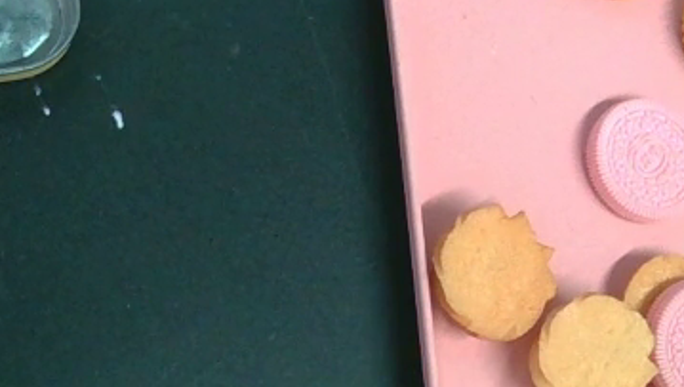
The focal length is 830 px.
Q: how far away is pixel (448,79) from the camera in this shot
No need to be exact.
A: Approximately 28 centimetres.
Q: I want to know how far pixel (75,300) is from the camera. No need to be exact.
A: Estimated at 24 centimetres.
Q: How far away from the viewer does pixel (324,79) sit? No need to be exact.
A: Looks like 27 centimetres.
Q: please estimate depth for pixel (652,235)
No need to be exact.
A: Roughly 29 centimetres from the viewpoint.
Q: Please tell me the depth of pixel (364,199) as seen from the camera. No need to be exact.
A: 27 centimetres or so.
